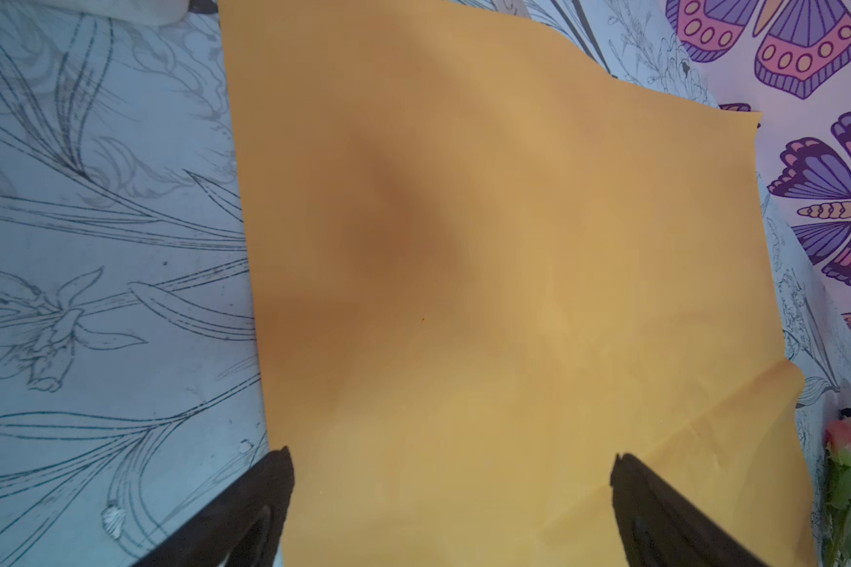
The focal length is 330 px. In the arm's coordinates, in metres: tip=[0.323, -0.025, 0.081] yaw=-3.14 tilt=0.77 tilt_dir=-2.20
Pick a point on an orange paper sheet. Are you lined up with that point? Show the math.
Orange paper sheet: at (514, 303)
Going straight down, the gripper lands at: (371, 419)
Gap right in the image: about 0.088 m
Gap up in the image: about 0.055 m
Image right, in the arm's axes = (cos(yaw), sin(yaw)) = (cos(-3.14), sin(-3.14)) = (-1.000, -0.002)
Image up, in the arm's axes = (-sin(yaw), cos(yaw)) = (0.002, -1.000)
Move = gap right * image right + gap up * image up = 0.088 * (-1.000, -0.002) + 0.055 * (0.002, -1.000) = (-0.088, -0.055) m
Target = tip + move = (0.323, -0.025) + (-0.088, -0.055) = (0.235, -0.080) m
Distance to move = sqrt((-0.088)^2 + (-0.055)^2) = 0.104 m
Lined up (within 0.02 m)? 0.104 >= 0.02, so no
